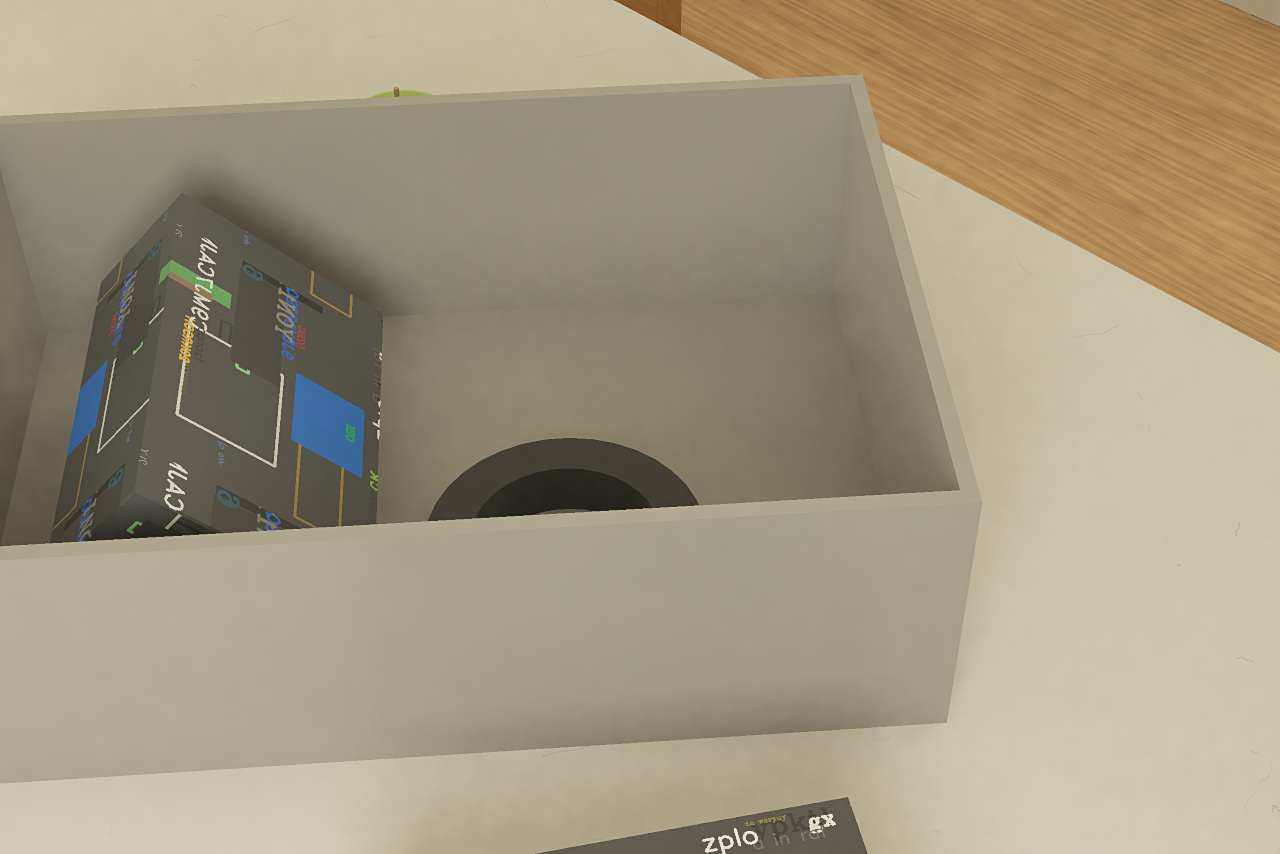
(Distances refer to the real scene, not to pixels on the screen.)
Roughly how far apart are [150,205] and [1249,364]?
0.50 m

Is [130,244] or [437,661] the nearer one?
[437,661]

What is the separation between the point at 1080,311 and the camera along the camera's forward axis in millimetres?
919

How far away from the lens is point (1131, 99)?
249.0 cm

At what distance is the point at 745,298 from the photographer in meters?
0.92

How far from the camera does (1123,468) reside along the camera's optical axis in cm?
84.3

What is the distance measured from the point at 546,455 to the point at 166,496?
182mm

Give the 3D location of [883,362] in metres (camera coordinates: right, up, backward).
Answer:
(0.100, 0.026, -0.802)

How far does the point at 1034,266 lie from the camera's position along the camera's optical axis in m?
0.94

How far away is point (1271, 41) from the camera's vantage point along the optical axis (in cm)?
258.5

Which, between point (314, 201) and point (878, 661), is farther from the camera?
point (314, 201)

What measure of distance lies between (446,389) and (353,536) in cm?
23.2

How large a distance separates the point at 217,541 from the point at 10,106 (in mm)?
490

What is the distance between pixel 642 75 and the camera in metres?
1.06

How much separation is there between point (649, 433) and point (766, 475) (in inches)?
2.22

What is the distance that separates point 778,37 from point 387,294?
178.1cm

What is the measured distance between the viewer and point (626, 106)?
0.84 metres

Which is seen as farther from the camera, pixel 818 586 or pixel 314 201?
pixel 314 201

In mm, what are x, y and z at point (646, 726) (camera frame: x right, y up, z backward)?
(2, -112, -732)

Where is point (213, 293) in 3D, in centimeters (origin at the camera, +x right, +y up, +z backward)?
(-16.8, 5.3, -77.2)

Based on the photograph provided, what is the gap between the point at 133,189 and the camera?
855 mm
